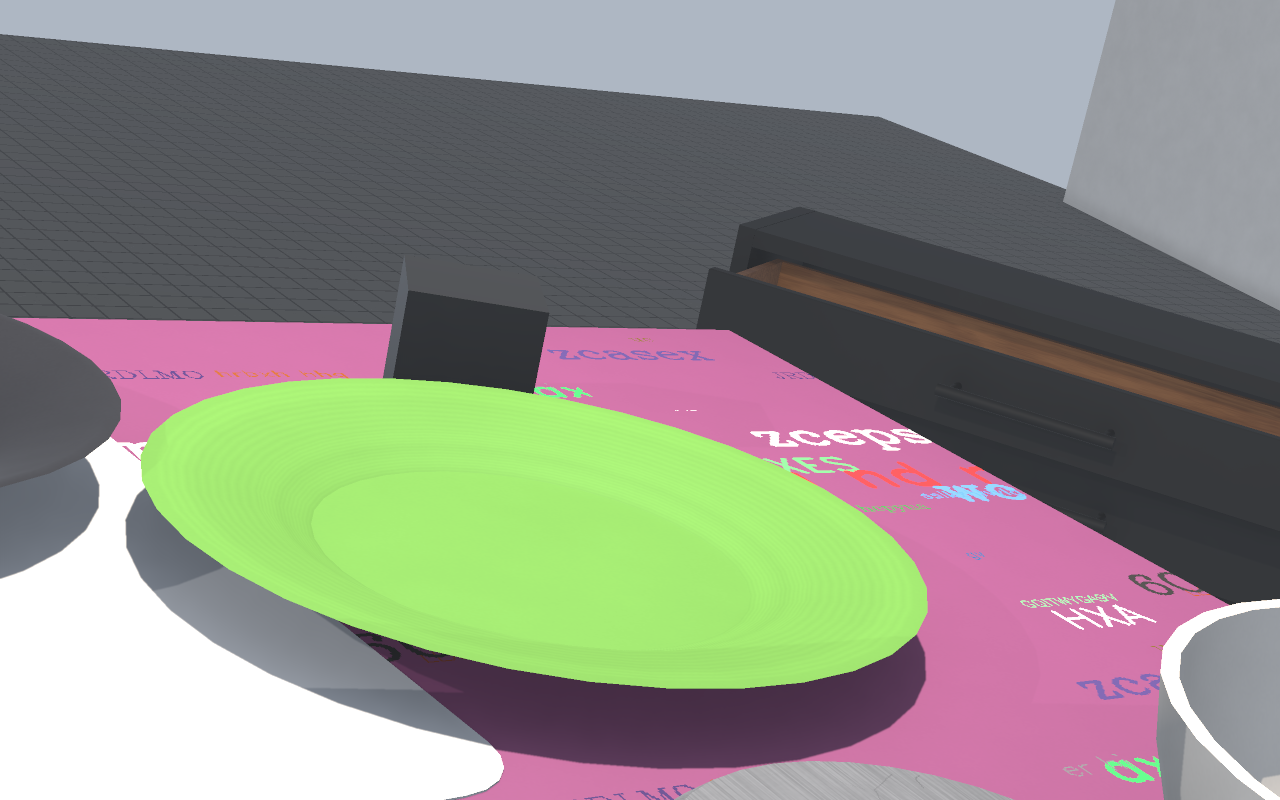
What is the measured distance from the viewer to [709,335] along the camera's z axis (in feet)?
2.316

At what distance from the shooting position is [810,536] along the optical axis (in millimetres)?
503

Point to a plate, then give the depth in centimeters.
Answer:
[534, 533], 49.0 centimeters

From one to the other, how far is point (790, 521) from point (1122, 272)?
4.574m

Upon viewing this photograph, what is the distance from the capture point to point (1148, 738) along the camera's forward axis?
0.460 metres

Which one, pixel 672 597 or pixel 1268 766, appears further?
pixel 672 597

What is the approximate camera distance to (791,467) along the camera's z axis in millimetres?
589

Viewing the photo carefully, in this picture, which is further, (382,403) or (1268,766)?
(382,403)

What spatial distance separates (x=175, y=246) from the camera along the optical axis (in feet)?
11.576

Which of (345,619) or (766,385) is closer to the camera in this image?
(345,619)

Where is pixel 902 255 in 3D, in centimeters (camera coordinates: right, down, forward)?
(25.3, -14.0, 212.2)

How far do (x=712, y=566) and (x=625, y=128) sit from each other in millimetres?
5007

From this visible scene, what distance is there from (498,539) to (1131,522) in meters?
1.541

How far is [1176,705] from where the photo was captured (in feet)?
1.099

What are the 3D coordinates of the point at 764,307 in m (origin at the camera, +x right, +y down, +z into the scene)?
(0.112, -0.083, 1.973)

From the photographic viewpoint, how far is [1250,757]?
1.267ft

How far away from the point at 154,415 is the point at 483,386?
8.2 centimetres

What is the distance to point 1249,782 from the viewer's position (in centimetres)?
31.2
